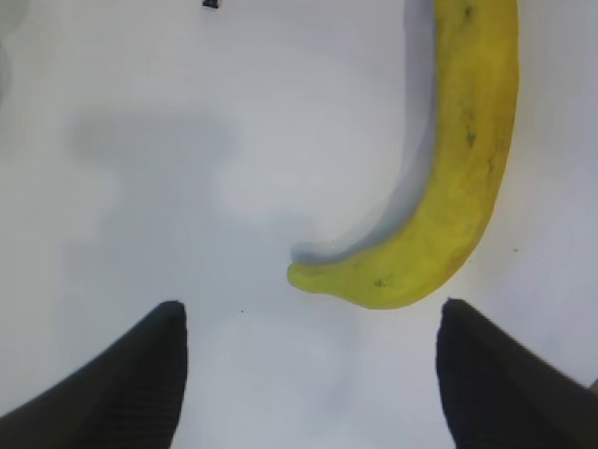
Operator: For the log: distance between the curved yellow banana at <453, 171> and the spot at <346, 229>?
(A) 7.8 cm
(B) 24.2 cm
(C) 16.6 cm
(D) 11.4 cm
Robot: (A) 7.8 cm
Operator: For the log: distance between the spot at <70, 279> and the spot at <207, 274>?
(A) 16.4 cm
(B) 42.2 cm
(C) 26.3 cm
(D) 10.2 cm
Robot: (D) 10.2 cm
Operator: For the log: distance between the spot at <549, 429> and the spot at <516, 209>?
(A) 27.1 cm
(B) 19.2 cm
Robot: (B) 19.2 cm
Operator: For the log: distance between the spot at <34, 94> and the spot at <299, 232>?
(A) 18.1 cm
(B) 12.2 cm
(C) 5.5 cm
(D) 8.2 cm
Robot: (A) 18.1 cm
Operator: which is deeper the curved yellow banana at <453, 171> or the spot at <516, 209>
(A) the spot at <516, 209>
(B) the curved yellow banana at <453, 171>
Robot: (A) the spot at <516, 209>
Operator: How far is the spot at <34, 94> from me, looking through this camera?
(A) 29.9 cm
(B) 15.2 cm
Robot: (A) 29.9 cm
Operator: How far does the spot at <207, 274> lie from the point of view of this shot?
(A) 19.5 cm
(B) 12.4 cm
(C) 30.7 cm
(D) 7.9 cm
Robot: (C) 30.7 cm
